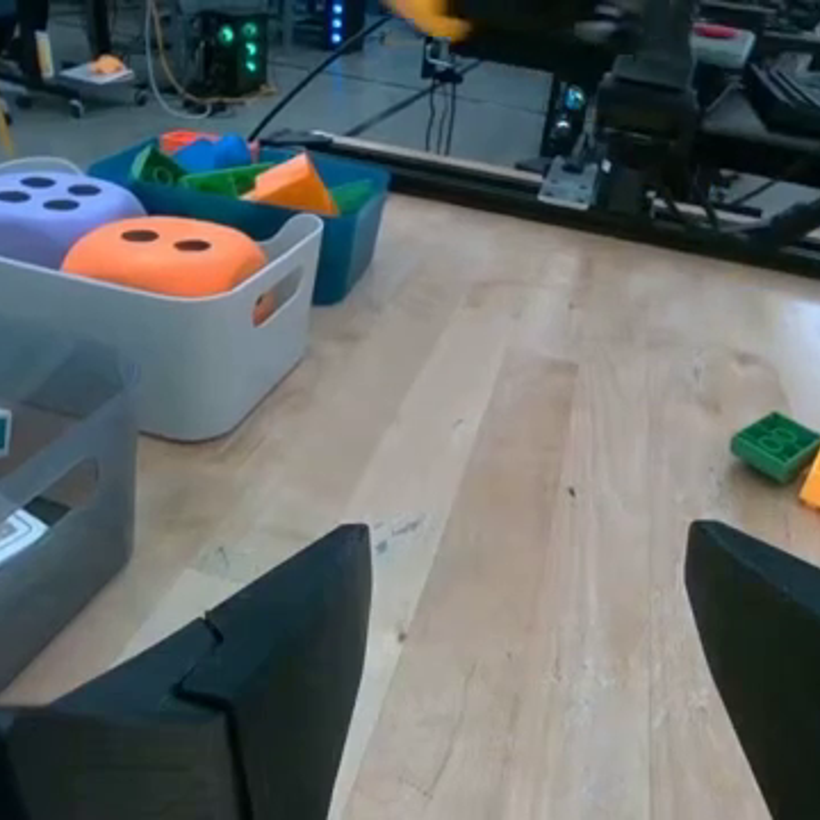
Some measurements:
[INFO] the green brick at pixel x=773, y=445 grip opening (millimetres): 38
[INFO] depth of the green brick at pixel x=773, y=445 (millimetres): 409
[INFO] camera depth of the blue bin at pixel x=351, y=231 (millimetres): 489
